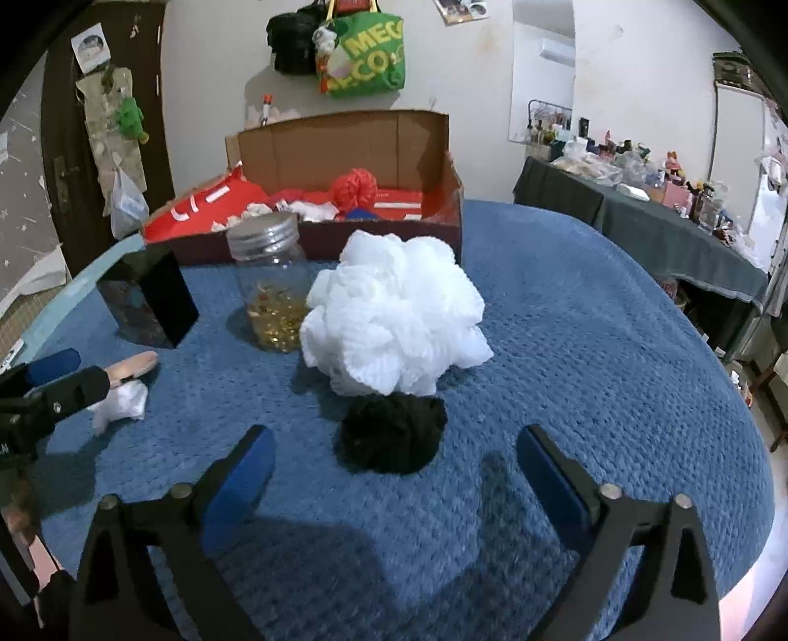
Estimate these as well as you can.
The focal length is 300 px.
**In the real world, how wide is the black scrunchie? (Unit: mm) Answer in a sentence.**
It's about 41mm across.

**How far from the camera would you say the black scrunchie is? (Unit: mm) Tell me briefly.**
Roughly 109mm from the viewpoint.

